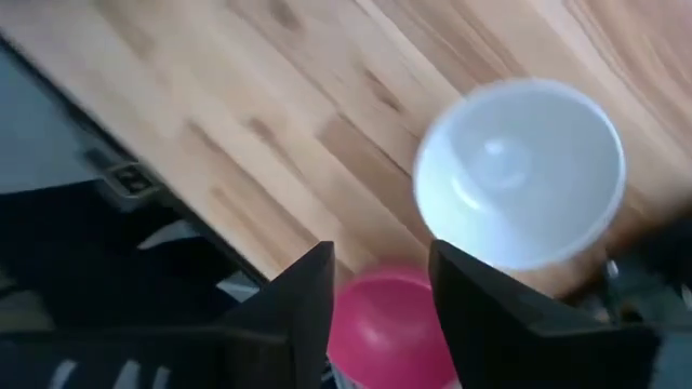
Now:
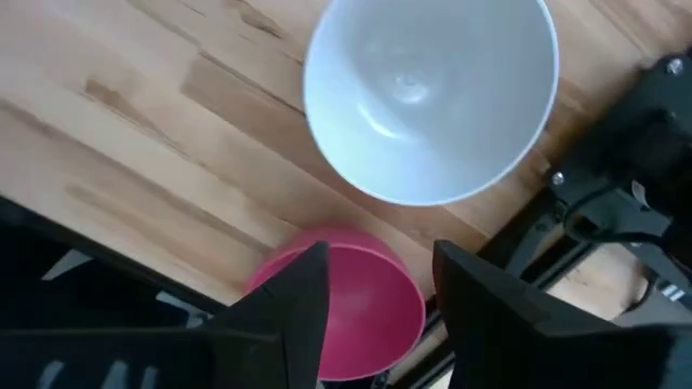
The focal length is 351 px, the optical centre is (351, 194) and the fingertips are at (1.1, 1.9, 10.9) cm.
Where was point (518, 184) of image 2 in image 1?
[575, 267]
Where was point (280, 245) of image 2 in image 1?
[360, 271]
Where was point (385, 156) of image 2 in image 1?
[466, 222]
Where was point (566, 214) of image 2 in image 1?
[614, 301]
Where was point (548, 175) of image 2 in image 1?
[603, 264]
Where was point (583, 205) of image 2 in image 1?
[631, 296]
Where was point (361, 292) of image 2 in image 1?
[420, 323]
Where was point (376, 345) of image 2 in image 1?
[425, 373]
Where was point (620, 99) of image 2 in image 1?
[684, 215]
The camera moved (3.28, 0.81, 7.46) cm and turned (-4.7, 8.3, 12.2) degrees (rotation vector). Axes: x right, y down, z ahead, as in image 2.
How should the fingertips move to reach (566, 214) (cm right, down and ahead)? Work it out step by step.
In image 1: (614, 301)
Lens distortion: small, but the shift is too small to rely on once the turn is undone
Depth ≈ 28.7 cm
Right of the camera = (x - centre x) · depth / focal length = (566 - 351) · 28.7 / 351 = 17.6 cm
Down from the camera = (y - centre y) · depth / focal length = (214 - 194) · 28.7 / 351 = 1.6 cm
From the fingertips = (right, down, depth) - fingertips = (17.6, 1.6, 28.7) - (1.1, 1.9, 10.9) = (16.5, -0.3, 17.8) cm
Between the fingers? no
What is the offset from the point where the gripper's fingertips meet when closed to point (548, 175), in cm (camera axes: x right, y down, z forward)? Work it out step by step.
In image 1: (603, 264)
Lens distortion: small, but the shift is too small to rely on once the turn is undone
Depth ≈ 28.8 cm
Right of the camera = (x - centre x) · depth / focal length = (548 - 351) · 28.8 / 351 = 16.2 cm
Down from the camera = (y - centre y) · depth / focal length = (175 - 194) · 28.8 / 351 = -1.6 cm
From the fingertips = (right, down, depth) - fingertips = (16.2, -1.6, 28.8) - (1.1, 1.9, 10.9) = (15.1, -3.5, 17.9) cm
Between the fingers? no
